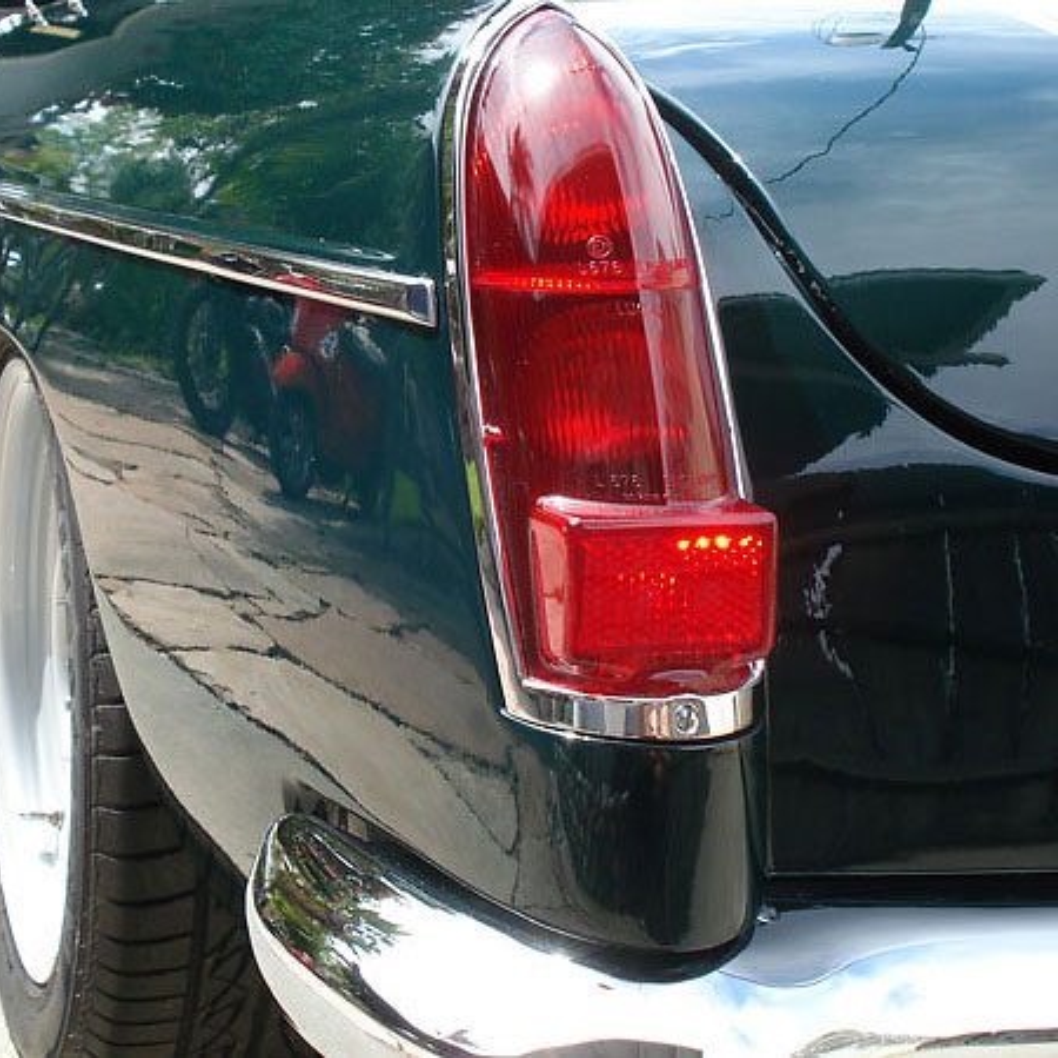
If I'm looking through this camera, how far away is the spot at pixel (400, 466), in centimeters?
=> Approximately 102.9 centimeters
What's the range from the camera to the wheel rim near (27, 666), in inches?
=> Approximately 60.7 inches
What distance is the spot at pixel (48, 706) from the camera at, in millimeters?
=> Approximately 1516 millimeters
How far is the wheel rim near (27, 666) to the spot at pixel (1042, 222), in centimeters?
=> Approximately 70.1 centimeters
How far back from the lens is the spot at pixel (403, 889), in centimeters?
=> Approximately 103.3 centimeters
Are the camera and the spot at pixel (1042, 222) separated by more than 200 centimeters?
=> No
